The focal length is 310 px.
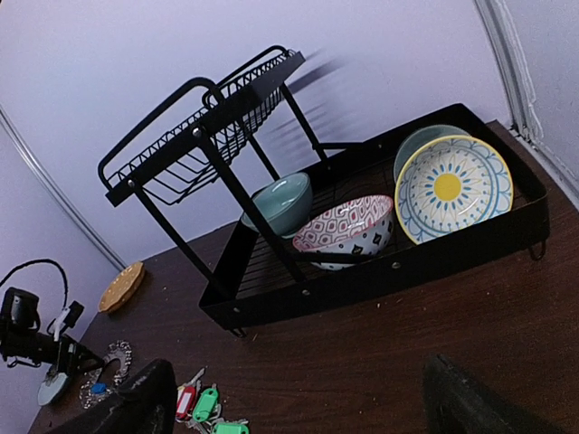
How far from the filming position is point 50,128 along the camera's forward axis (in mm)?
686

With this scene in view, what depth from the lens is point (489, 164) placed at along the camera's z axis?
0.255m

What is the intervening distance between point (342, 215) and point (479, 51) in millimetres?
365

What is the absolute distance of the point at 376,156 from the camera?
495mm

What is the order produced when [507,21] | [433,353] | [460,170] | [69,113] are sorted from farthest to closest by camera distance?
1. [69,113]
2. [507,21]
3. [460,170]
4. [433,353]

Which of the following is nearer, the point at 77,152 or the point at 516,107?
the point at 516,107

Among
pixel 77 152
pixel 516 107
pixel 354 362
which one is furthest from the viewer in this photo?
pixel 77 152

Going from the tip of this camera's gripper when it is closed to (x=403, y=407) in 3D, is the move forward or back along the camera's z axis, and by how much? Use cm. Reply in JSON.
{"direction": "forward", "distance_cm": 11.6}

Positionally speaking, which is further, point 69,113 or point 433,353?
point 69,113

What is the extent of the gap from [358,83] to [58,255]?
3.196 feet

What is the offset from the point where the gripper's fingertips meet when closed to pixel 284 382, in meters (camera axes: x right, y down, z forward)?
(-0.011, 0.123, 0.201)

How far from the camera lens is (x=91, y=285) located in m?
0.847

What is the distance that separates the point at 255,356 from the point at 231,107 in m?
0.285

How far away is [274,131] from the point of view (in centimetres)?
56.7

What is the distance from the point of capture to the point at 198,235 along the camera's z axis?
77.5cm

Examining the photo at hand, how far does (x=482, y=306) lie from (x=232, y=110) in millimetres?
272

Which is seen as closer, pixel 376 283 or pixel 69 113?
pixel 376 283

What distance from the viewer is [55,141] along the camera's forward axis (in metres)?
0.708

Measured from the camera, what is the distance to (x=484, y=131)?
0.325 m

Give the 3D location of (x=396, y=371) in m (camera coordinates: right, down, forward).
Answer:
(0.092, 0.140, 0.239)

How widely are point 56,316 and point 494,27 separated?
1.246m

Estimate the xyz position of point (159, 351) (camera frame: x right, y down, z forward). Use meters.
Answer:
(-0.227, 0.233, 0.455)

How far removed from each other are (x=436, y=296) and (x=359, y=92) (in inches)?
14.14

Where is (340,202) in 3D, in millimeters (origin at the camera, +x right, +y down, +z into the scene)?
(75, -18, 484)

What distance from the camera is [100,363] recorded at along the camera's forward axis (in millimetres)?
485

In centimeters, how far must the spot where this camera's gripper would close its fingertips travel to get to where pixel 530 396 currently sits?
20.0

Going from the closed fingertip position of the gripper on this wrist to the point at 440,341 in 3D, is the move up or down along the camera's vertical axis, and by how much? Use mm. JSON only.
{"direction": "down", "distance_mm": 59}
